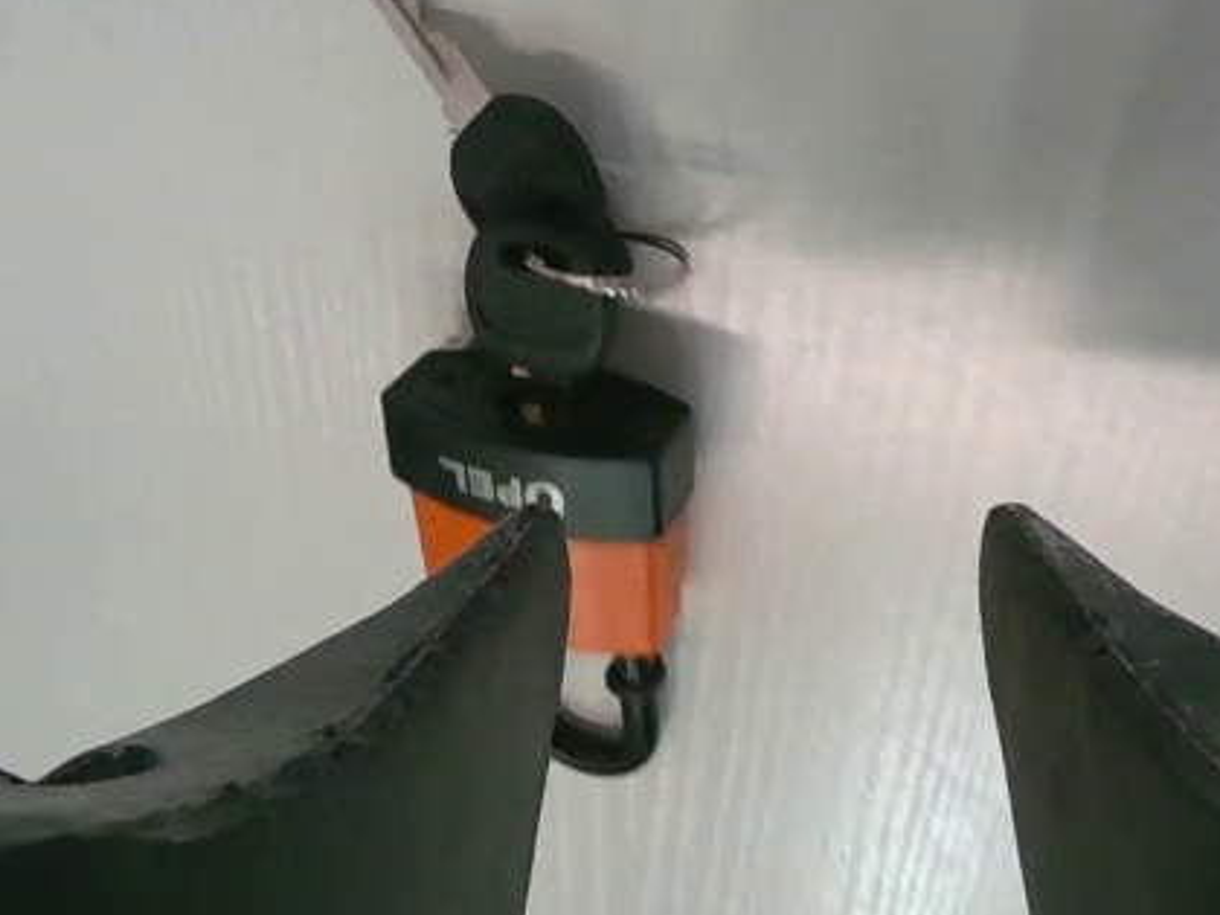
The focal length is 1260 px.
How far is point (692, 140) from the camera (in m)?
0.174
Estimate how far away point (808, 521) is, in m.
0.195
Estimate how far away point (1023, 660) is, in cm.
12.2
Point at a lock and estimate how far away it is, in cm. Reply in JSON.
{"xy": [503, 440], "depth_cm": 18.0}
